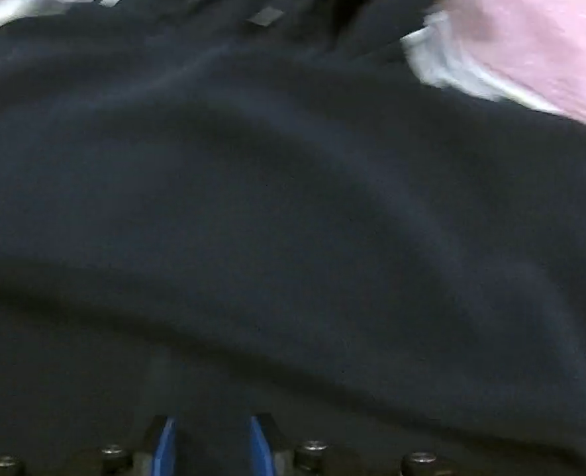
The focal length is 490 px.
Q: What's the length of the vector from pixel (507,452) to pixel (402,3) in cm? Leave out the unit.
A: 23.3
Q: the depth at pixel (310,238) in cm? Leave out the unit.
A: 19.4
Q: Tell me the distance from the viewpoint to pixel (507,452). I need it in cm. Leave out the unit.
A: 15.4
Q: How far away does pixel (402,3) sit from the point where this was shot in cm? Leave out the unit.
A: 25.7
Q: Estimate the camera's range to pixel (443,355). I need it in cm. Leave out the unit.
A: 18.1
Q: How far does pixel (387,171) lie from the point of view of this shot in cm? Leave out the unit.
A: 21.4
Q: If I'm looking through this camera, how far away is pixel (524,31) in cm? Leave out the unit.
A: 35.3
